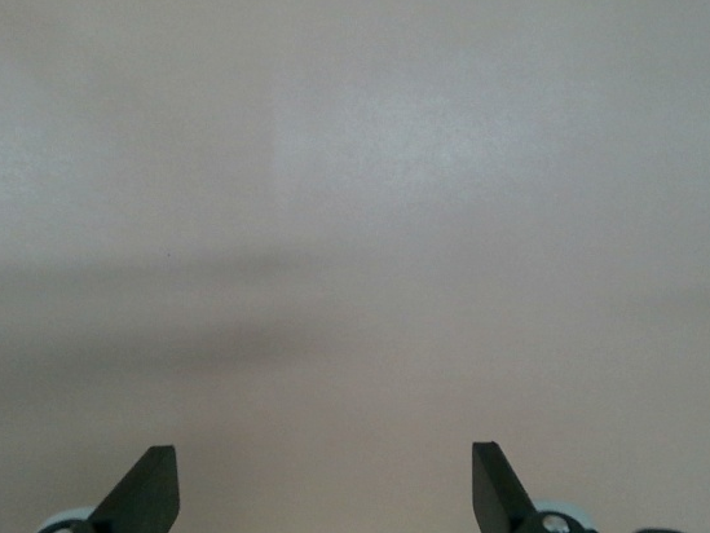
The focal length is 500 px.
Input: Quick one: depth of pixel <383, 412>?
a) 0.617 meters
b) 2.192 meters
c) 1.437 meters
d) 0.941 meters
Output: a) 0.617 meters
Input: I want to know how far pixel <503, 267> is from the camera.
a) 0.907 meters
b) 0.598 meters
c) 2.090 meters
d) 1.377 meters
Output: b) 0.598 meters
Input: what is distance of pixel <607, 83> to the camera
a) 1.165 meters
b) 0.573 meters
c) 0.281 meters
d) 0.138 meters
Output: b) 0.573 meters
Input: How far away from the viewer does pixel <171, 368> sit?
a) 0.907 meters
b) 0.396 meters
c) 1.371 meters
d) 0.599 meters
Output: d) 0.599 meters
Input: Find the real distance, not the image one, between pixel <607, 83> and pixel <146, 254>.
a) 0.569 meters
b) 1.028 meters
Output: a) 0.569 meters
